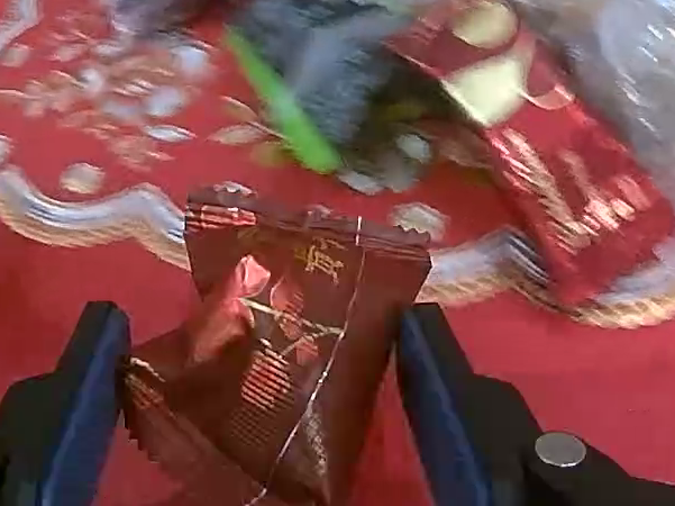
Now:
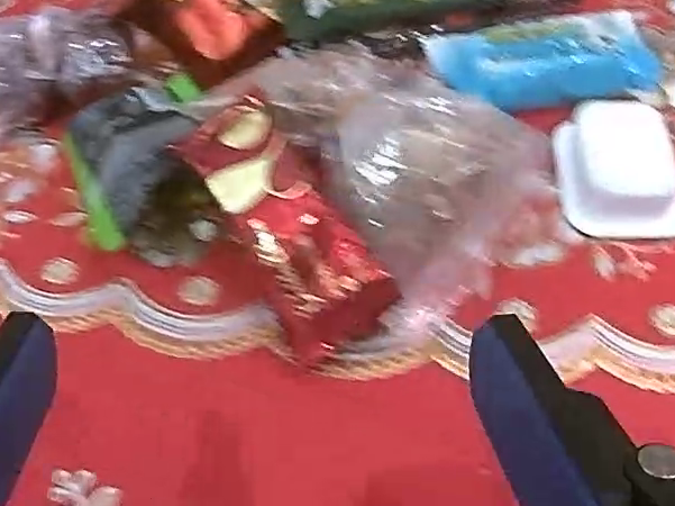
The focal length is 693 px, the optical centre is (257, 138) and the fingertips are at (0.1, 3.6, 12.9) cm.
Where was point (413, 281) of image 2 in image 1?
out of view
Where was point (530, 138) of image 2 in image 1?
out of view
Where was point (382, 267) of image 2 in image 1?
[657, 190]
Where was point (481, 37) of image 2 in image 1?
out of view
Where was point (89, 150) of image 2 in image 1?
[272, 47]
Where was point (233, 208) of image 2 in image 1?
[481, 117]
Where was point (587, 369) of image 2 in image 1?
out of view
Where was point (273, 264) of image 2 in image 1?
[535, 186]
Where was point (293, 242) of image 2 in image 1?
[558, 159]
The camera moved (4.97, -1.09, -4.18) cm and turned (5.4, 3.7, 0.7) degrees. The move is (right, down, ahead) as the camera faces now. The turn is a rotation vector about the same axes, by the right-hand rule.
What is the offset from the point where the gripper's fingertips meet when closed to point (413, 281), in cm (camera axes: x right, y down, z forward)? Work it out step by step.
In image 1: out of view, so can't triangulate
Estimated depth ~ 19.3 cm
Right of the camera ~ 4.5 cm
Down from the camera ~ 4.1 cm
From the fingertips = (right, down, depth) - fingertips = (4.5, 4.1, 19.3) - (0.1, 3.6, 12.9) = (4.4, 0.5, 6.4) cm
Would the fingertips close on that exact spot? no
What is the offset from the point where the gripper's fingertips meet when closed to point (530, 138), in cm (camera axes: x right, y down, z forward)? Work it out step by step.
In image 1: out of view, so can't triangulate
Estimated depth ~ 21.9 cm
Right of the camera ~ 9.2 cm
Down from the camera ~ 0.0 cm
From the fingertips = (right, down, depth) - fingertips = (9.2, 0.0, 21.9) - (0.1, 3.6, 12.9) = (9.1, -3.6, 9.0) cm
Would the fingertips close on that exact spot? no
